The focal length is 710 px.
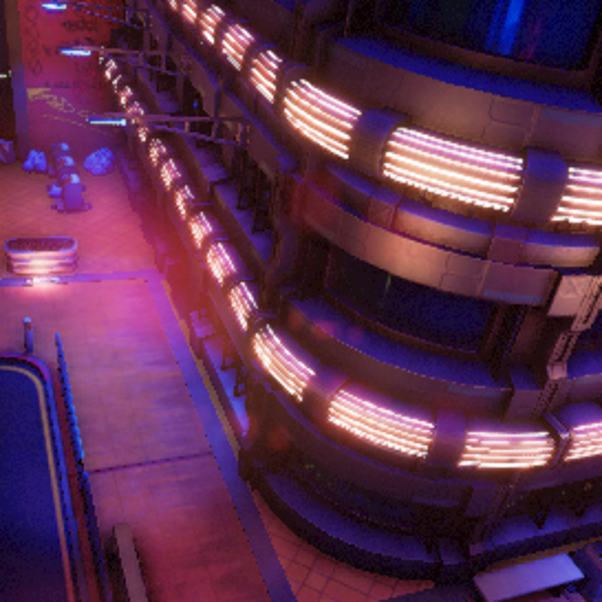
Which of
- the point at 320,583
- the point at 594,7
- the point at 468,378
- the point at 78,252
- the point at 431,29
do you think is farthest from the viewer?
the point at 78,252

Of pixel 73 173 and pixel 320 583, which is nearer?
pixel 320 583

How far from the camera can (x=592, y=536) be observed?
54.5ft

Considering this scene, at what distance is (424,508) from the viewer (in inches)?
573

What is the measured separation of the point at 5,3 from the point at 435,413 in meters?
24.0

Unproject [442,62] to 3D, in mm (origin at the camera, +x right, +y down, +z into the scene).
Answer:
(1990, -3294, 10390)

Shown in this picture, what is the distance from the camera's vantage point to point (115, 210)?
28.1 meters

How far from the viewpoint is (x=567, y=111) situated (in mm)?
9733

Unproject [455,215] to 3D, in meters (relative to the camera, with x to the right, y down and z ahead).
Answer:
(2.36, -1.26, 11.04)

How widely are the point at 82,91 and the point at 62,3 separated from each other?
8.66 metres

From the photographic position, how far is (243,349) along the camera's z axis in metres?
16.7

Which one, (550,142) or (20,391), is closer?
(550,142)

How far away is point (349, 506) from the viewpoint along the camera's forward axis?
15.1 m

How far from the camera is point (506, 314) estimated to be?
12.0 metres

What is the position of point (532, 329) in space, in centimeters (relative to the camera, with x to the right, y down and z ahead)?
(394, 55, 1209)

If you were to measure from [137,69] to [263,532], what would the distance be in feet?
57.0

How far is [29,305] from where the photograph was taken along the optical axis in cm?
2169

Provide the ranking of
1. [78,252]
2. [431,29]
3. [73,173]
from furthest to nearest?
[73,173]
[78,252]
[431,29]

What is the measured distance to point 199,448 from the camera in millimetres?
17367

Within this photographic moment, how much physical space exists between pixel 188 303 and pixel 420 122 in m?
13.9

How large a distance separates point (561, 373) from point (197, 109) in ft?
42.4

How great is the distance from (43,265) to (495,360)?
16.1 metres

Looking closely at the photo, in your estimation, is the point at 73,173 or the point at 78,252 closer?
the point at 78,252
